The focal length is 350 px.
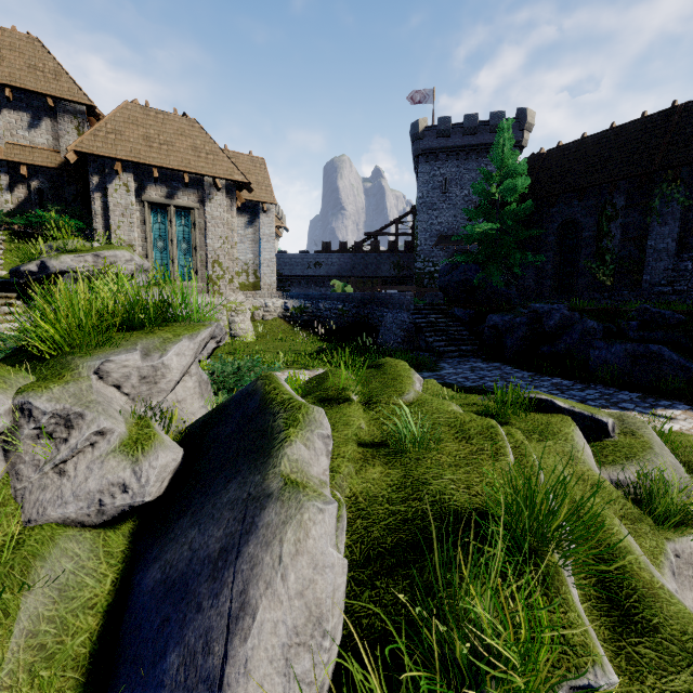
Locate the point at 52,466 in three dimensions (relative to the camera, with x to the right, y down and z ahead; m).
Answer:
(-2.43, 0.99, 2.87)

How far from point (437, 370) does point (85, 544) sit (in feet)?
33.0

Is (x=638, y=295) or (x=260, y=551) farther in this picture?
(x=638, y=295)

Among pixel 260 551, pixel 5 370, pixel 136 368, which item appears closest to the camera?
pixel 260 551

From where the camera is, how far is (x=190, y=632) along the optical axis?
202cm

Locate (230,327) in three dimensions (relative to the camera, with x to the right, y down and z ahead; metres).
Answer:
(-5.89, -0.96, 17.55)

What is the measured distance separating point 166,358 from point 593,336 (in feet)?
40.0

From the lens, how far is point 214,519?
2.54m

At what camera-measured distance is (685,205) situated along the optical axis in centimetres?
1423

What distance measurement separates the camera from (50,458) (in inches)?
114

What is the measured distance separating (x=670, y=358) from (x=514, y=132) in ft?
111

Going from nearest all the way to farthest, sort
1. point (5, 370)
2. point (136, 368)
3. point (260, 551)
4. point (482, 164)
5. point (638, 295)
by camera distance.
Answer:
point (260, 551), point (5, 370), point (136, 368), point (638, 295), point (482, 164)

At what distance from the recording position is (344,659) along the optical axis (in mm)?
2363

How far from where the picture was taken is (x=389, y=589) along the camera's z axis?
105 inches

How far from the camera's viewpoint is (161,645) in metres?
2.09

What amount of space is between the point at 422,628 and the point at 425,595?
0.99ft

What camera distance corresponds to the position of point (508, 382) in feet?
32.4

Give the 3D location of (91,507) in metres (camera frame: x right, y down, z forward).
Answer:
(-2.10, 1.32, 2.85)

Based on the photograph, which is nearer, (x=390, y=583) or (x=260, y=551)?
(x=260, y=551)

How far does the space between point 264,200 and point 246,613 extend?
70.9 ft

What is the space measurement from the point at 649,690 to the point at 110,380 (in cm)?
497

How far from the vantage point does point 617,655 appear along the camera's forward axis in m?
2.52

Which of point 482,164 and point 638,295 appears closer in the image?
point 638,295
